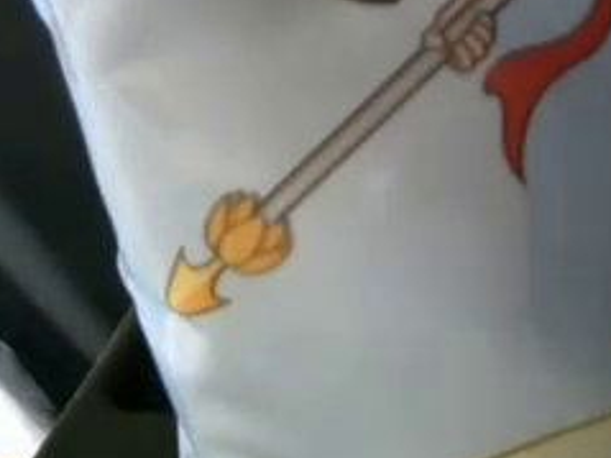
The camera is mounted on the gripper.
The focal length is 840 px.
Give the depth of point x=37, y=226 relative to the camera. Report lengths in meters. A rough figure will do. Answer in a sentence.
I'd say 0.32 meters.
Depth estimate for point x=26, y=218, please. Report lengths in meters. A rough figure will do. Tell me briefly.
Approximately 0.32 meters.
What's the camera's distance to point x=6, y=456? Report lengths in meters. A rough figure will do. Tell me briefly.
Roughly 0.18 meters from the viewpoint.
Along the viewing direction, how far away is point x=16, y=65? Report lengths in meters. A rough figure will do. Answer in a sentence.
It's roughly 0.36 meters from the lens.
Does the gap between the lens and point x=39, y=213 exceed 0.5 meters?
Nope
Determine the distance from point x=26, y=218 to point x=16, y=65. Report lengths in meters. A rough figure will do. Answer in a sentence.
They're about 0.08 meters apart.
